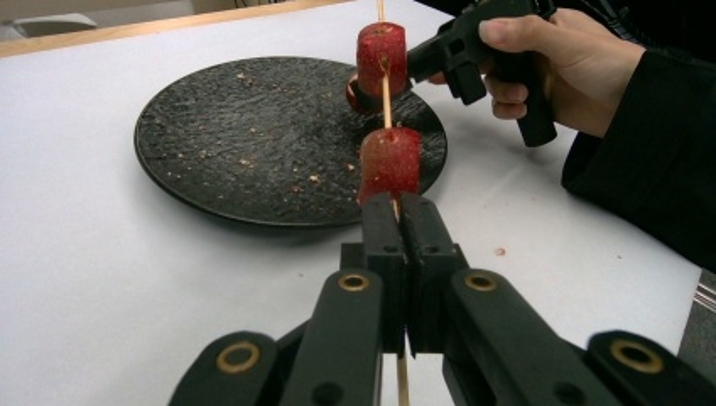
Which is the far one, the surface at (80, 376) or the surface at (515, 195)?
The surface at (515, 195) is more distant.
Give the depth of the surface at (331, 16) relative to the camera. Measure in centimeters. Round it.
50 centimetres.
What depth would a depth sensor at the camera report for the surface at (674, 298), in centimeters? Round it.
21 centimetres from the camera.
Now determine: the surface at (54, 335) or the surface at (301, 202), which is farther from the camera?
That's the surface at (301, 202).
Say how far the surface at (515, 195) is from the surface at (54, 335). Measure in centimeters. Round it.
About 27 centimetres.
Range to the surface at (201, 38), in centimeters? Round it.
Maybe 39 centimetres.
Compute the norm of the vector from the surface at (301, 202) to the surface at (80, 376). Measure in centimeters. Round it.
12 centimetres
